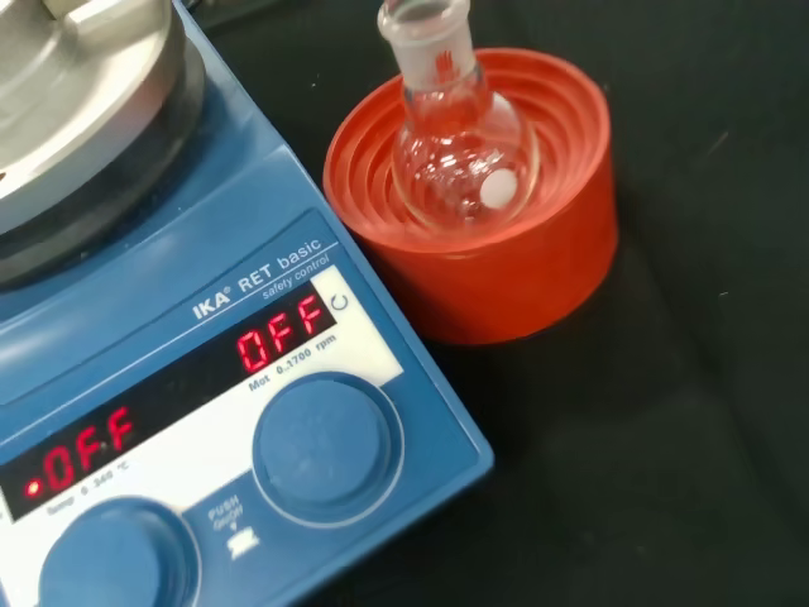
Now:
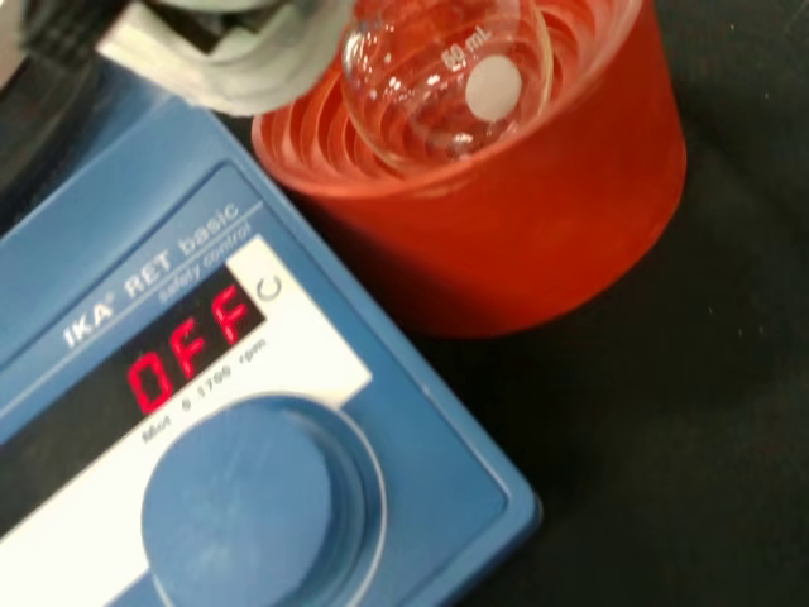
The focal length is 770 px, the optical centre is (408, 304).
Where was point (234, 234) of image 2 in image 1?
[317, 261]
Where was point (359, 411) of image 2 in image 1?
[392, 391]
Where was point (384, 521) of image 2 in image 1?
[402, 459]
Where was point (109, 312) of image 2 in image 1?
[226, 300]
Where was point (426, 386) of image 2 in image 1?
[436, 381]
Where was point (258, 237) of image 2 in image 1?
[333, 266]
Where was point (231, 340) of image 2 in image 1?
[311, 332]
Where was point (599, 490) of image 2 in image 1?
[526, 457]
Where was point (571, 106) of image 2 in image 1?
[548, 218]
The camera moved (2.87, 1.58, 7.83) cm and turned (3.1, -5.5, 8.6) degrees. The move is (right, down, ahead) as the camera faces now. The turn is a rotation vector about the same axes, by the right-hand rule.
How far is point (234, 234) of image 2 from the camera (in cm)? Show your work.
Same point in image 1: (317, 261)
Lens distortion: small
Without the rotation = (317, 261) rotated by (-3.1, 5.5, -8.6) degrees = (389, 311)
Disparity in x = 389 − 234 = 155 px
Pixels from centre = 389 − 408 = -19 px
Depth = (focal length × move right − pixels from centre × move ahead) ÷ disparity = (770 × 2.87 − (-19) × 7.83) ÷ 155 = (2209.9 − (-148.77)) ÷ 155 = 2358.67 ÷ 155 = 15.2 cm
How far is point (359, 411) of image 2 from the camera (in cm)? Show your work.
Same point in image 1: (392, 391)
Lens distortion: small
Without the rotation = (392, 391) rotated by (-3.1, 5.5, -8.6) degrees = (482, 430)
Disparity in x = 482 − 359 = 123 px
Pixels from centre = 482 − 408 = 74 px
Depth = (focal length × move right − pixels from centre × move ahead) ÷ disparity = (770 × 2.87 − 74 × 7.83) ÷ 123 = (2209.9 − 579.42) ÷ 123 = 1630.48 ÷ 123 = 13.3 cm
